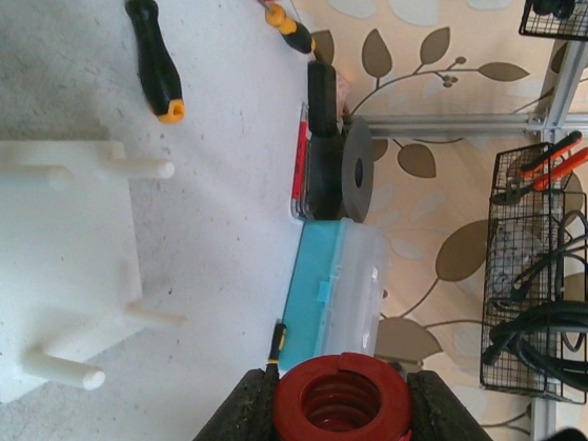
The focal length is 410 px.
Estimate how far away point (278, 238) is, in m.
0.62
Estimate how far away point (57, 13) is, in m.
0.28
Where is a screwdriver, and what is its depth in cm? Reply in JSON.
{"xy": [160, 78], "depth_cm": 34.6}
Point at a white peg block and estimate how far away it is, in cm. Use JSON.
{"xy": [57, 369], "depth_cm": 25.3}
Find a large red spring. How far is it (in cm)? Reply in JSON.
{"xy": [342, 406], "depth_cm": 9.4}
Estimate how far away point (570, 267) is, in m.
0.68
